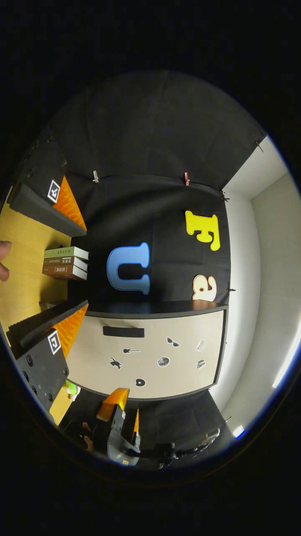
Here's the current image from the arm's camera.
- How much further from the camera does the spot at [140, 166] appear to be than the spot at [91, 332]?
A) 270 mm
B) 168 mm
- A)
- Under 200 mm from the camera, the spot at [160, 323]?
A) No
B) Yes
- A)
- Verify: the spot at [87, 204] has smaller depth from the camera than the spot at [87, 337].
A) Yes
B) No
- B)
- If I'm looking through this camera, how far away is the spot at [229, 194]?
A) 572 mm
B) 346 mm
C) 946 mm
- C)
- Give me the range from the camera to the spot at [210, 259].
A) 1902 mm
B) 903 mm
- B)
